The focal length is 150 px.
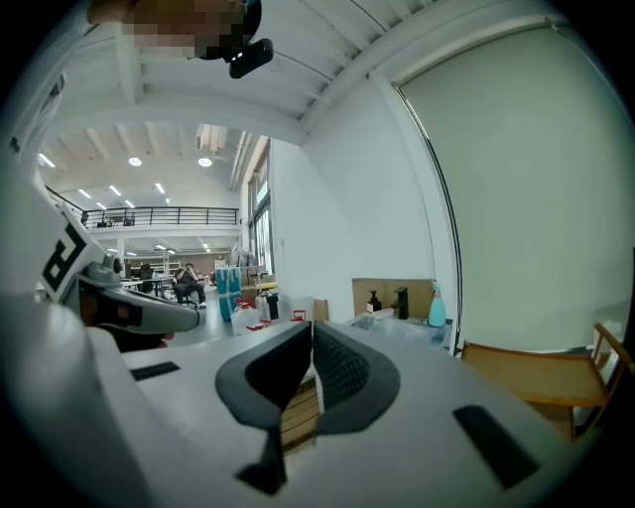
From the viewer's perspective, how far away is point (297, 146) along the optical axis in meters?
1.762

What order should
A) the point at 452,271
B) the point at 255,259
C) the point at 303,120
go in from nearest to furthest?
the point at 452,271 → the point at 303,120 → the point at 255,259

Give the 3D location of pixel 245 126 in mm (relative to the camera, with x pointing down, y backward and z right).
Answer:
(-1336, -1232, -765)

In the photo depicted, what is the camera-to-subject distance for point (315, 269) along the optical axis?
1.545 meters

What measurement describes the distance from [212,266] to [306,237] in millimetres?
5572

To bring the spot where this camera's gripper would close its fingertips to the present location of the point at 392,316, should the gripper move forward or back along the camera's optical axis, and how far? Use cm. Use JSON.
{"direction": "forward", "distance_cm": 65.1}

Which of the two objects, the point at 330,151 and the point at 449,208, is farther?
the point at 330,151

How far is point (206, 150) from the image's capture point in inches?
151.01

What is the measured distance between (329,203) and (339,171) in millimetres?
302

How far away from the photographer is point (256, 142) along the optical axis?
361.8cm

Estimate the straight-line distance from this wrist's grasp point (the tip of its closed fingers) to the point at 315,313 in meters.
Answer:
1.502

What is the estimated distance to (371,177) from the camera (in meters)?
0.957

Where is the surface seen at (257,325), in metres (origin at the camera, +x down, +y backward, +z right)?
(0.557, -1.005, -0.445)

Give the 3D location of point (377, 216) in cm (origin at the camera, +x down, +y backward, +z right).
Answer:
(-23.1, -94.6, 40.3)

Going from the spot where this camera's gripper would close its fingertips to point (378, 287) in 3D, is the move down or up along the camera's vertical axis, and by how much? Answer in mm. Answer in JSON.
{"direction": "down", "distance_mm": 183}

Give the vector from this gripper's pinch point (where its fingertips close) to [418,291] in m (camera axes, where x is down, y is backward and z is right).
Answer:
(0.165, -0.605, 0.558)

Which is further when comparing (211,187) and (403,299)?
(211,187)

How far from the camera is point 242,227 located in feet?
16.603

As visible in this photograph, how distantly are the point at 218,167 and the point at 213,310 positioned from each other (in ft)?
17.635

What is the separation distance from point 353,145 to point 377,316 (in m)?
1.264

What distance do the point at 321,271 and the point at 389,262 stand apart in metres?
0.706

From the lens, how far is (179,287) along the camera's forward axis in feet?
8.468

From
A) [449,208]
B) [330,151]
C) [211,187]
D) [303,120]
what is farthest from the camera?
[211,187]

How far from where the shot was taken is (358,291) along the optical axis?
1072 mm

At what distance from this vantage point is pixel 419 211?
0.725 m

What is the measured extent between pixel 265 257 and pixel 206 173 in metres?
4.687

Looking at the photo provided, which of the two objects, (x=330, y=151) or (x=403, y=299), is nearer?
(x=403, y=299)
